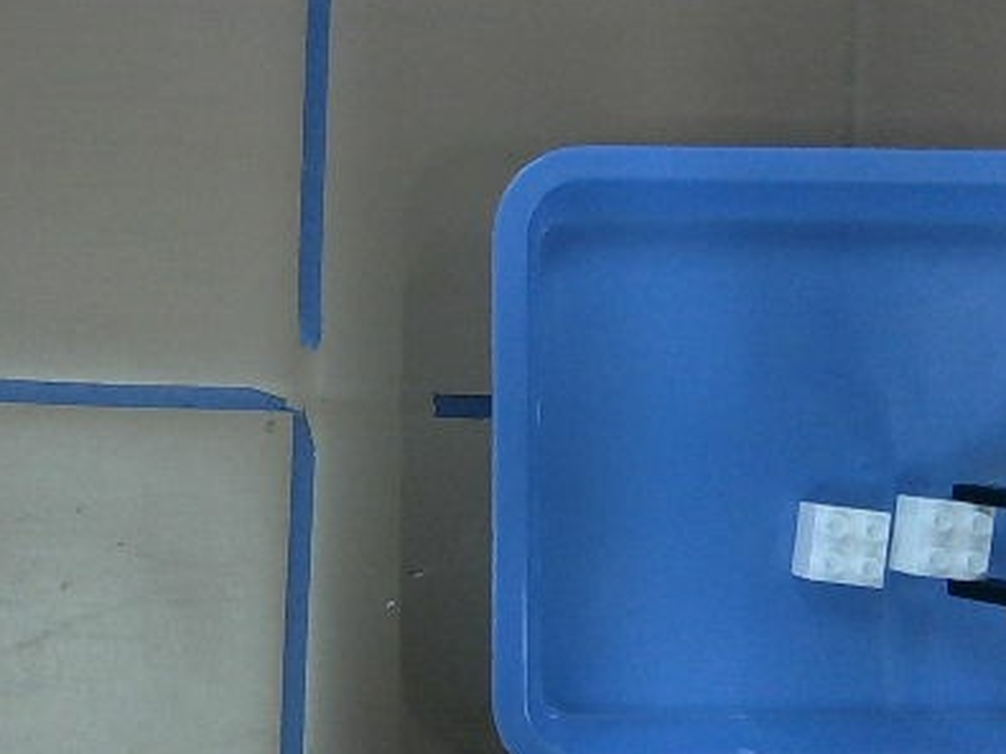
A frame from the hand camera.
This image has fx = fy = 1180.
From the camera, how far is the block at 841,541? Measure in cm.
49.7
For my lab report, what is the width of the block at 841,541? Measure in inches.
1.4
